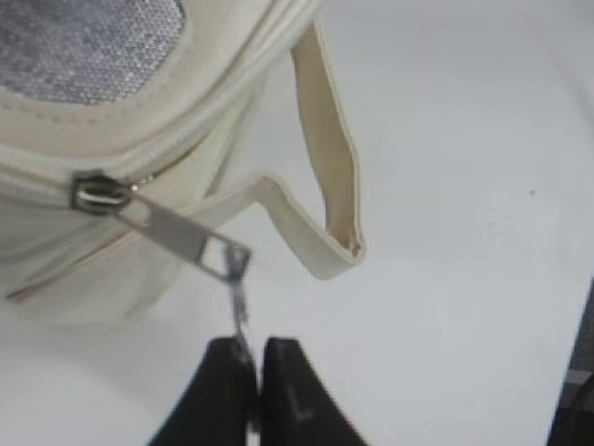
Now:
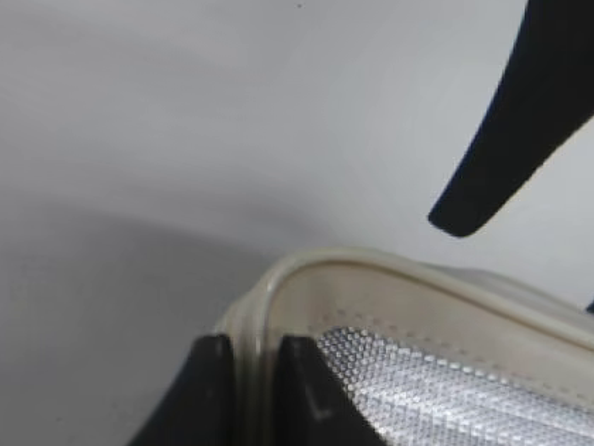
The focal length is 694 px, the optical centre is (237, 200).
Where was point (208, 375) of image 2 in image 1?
on the gripper
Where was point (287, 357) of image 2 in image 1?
on the gripper
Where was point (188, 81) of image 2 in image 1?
out of view
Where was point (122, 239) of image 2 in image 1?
out of view
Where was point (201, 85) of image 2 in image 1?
out of view
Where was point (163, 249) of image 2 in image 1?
out of view
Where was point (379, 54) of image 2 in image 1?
out of view
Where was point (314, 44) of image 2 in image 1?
out of view
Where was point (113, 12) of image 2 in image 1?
out of view
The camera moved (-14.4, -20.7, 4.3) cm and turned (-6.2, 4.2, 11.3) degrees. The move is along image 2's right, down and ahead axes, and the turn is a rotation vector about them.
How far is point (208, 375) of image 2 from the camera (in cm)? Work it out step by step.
Match in image 1: it moves with the camera, so can't triangulate
Depth by eye ≈ 10.1 cm
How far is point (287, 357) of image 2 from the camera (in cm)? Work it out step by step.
Match in image 1: it moves with the camera, so can't triangulate
Depth by eye ≈ 10.8 cm
